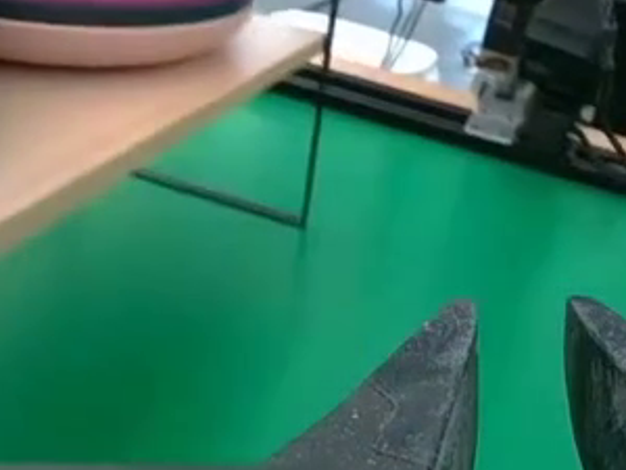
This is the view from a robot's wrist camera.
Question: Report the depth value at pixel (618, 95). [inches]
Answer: Pixel (618, 95) appears at a camera distance of 37.4 in.

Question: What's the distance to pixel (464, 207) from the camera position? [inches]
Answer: Along the camera's viewing axis, pixel (464, 207) is 23.1 in out.

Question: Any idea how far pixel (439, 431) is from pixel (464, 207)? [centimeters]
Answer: A straight line from pixel (439, 431) to pixel (464, 207) would be 53.8 cm long.

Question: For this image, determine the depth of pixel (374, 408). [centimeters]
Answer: Looking through the camera, pixel (374, 408) is about 7.0 cm away.

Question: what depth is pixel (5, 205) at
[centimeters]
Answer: From the viewpoint of this photo, pixel (5, 205) is 24.3 cm away.

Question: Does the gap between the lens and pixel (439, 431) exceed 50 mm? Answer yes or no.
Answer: yes

